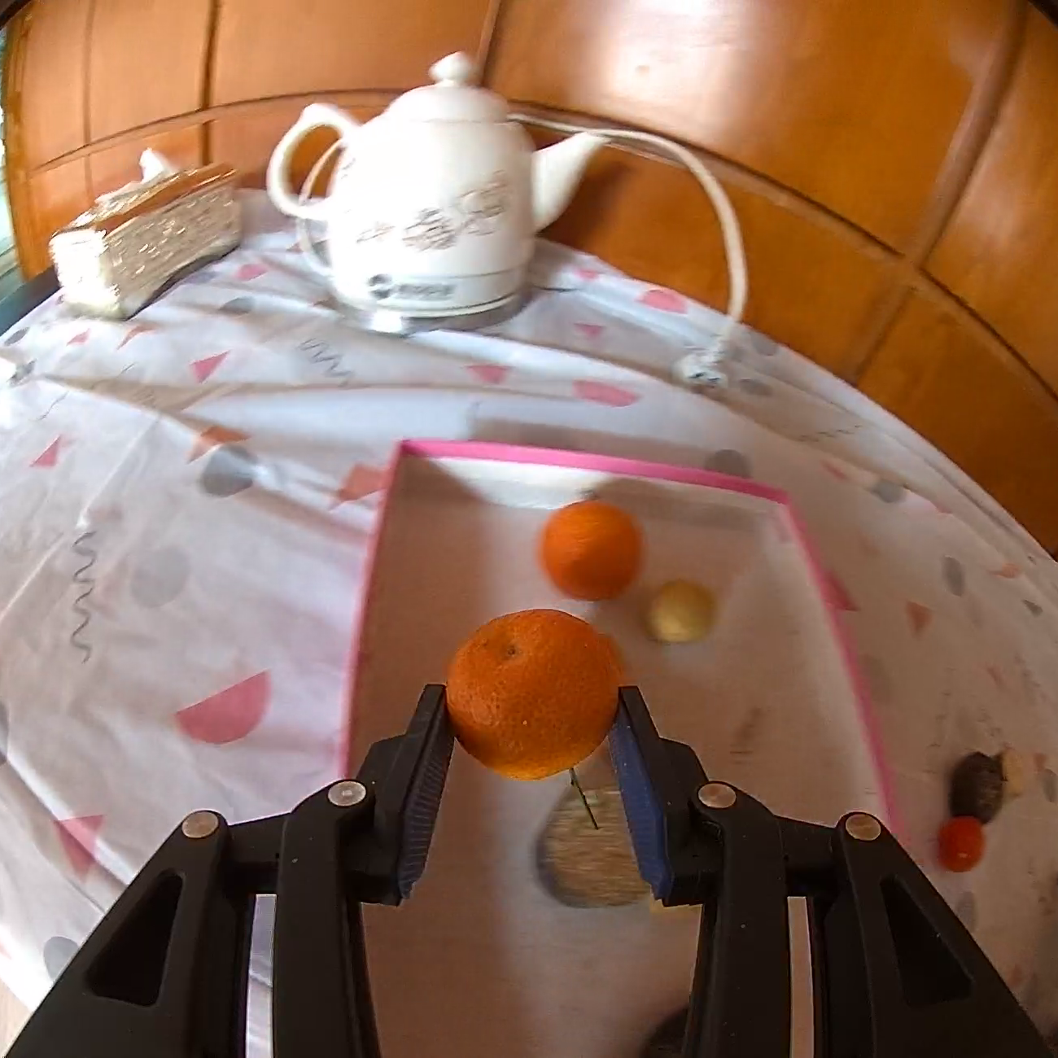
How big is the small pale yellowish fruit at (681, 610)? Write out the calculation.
True size ≈ 2.4 cm
Edges: (681, 580), (681, 643)
Size in pixels = 643 − 580 = 63 px
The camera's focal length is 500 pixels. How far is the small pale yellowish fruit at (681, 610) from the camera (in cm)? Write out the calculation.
Depth = focal length × true size / size in pixels = 500 × 2.4 / 63 = 19.0 cm
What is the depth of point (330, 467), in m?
0.218
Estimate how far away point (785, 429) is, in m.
0.324
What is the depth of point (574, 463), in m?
0.211
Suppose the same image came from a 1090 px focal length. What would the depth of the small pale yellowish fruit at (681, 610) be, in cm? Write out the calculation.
Depth = focal length × true size / size in pixels = 1090 × 2.4 / 63 = 41.5 cm
